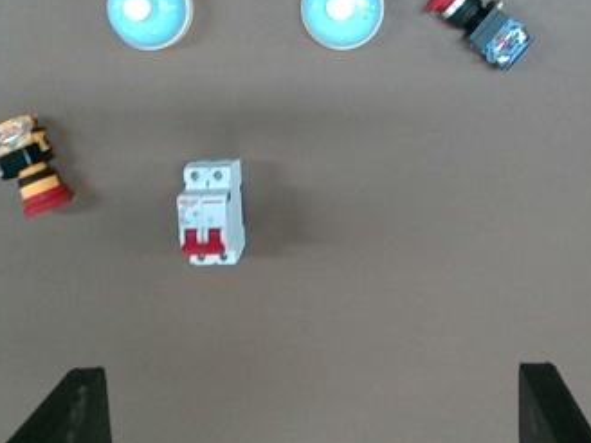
**Relative to where the hand is now, is the white breaker left or right?**
left

**how far do I still have to push forward to be even with the white breaker
Use cm. No need to be exact.**
34

